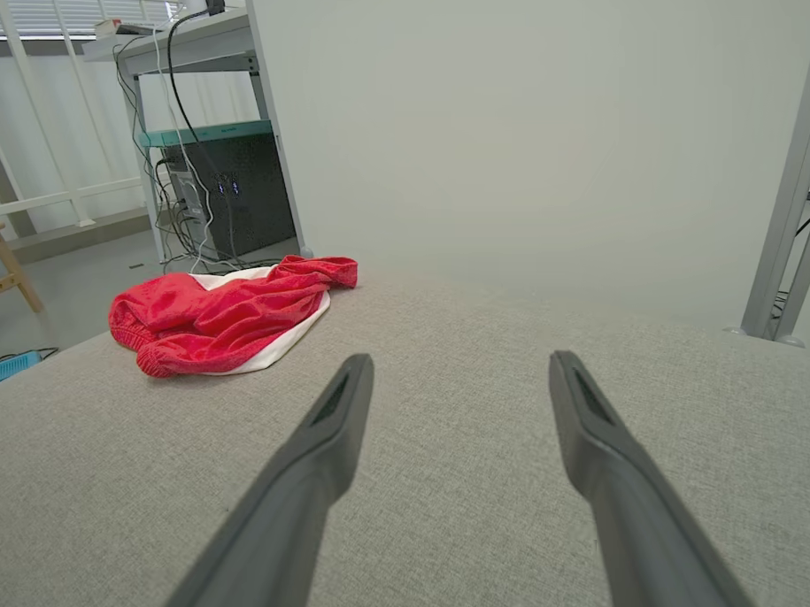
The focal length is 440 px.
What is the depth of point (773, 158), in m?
0.549
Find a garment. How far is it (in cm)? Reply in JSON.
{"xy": [225, 313], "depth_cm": 37.9}
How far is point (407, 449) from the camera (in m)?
0.273
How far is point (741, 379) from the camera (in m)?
0.319
